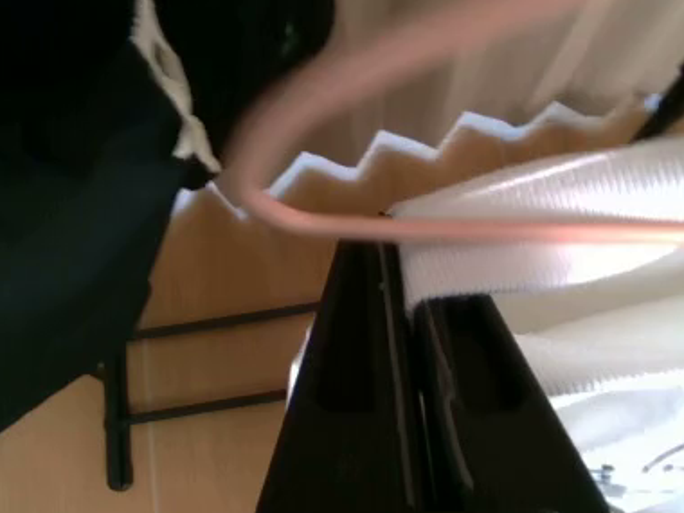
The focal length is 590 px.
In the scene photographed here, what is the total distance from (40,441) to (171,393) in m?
0.257

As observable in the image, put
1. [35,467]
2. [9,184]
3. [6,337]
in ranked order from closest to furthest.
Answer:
[9,184], [6,337], [35,467]

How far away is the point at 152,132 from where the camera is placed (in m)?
0.350

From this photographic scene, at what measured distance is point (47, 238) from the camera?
0.334 metres

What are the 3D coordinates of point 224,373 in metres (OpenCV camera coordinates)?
(-0.231, 0.229, 1.157)

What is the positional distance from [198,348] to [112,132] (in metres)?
0.907

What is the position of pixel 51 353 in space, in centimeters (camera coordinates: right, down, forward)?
(-22.4, 7.5, 45.4)

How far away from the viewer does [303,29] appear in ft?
1.795

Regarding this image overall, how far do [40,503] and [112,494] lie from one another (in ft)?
0.431

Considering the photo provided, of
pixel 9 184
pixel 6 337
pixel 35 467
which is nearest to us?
pixel 9 184

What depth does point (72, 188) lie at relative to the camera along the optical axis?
0.323 metres

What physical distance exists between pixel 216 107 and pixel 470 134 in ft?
3.021

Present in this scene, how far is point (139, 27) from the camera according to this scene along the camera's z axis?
292 millimetres

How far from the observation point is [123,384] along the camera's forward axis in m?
1.157

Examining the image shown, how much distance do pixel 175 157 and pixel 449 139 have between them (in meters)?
0.951

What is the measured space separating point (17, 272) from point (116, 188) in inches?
2.88

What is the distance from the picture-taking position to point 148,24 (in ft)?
0.982

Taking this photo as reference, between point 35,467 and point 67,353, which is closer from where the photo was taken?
point 67,353

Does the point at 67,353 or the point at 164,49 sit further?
the point at 67,353

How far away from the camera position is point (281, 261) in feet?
4.043

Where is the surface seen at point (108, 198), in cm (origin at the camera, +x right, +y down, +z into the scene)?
(-14.0, -3.5, 35.4)

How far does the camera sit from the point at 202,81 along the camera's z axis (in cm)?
40.1
